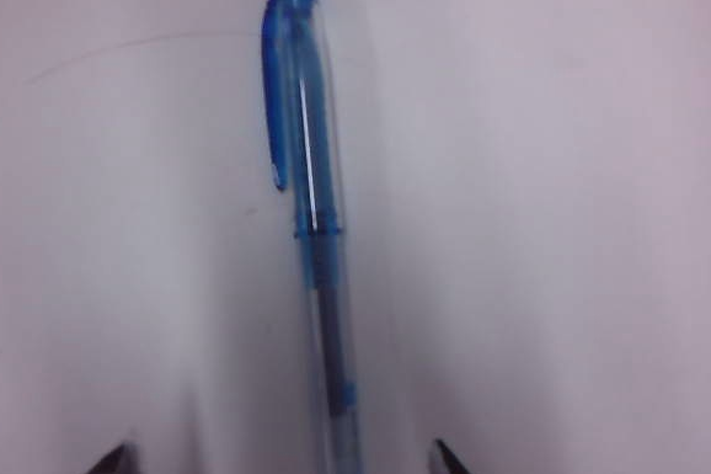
How far must I translate sideways so my jaws align with the pen at (324, 310)? right: 0.8 centimetres
How far the fingers are from the cap at (299, 101)? about 8.2 centimetres
What distance along the pointing axis separates the jaws from the pen at (324, 310)? about 4.9 centimetres
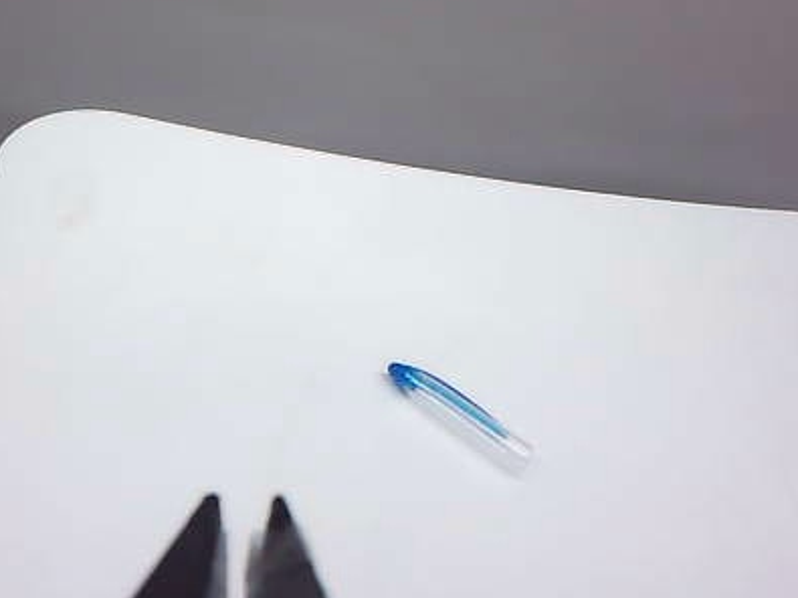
How far must I translate sideways so my jaws align with the cap at (457, 413)? right: 5.7 centimetres
What distance along the pointing axis separates the jaws from the cap at (457, 413)? about 20.9 centimetres
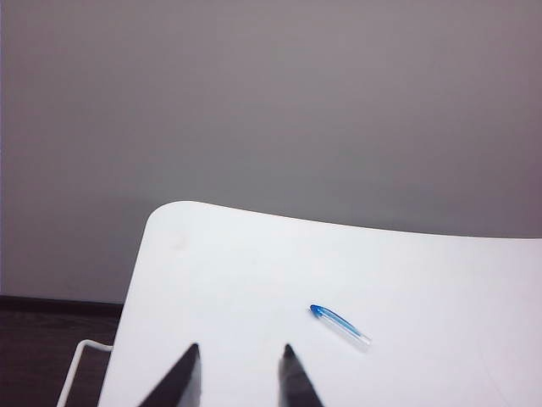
How far must I translate sideways so my jaws align with the cap at (339, 324)? right: 6.6 centimetres
What distance along the pointing axis separates the jaws from the cap at (339, 324)? about 20.3 centimetres
